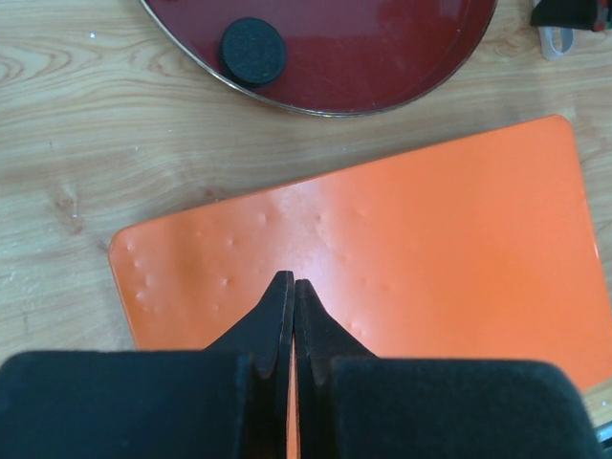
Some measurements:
The range from the camera to the spot at [568, 406] is 0.032 m.
By my estimate, the spot at [16, 98] is 0.255 m from the camera.
Along the camera's viewing axis, the spot at [174, 91] is 0.283 m out.
The spot at [227, 232] is at a depth of 0.226 m.
